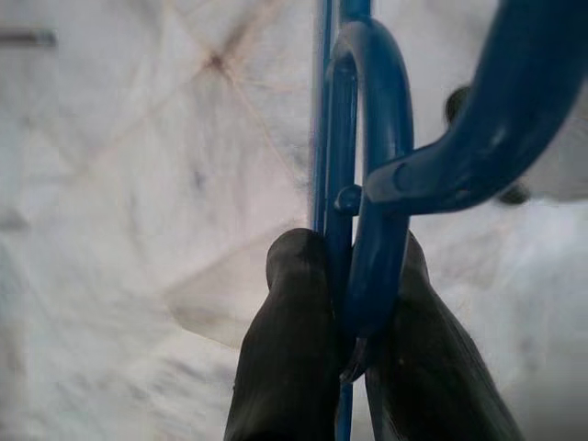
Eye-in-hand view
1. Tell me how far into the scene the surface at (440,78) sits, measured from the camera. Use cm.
55.6 centimeters.
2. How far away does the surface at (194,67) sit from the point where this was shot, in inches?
25.7 inches.
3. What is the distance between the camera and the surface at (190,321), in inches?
30.3 inches.
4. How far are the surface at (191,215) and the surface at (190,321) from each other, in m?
0.229 meters.
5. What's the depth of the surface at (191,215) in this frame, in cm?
70.9 centimeters.
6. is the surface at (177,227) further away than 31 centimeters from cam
Yep.
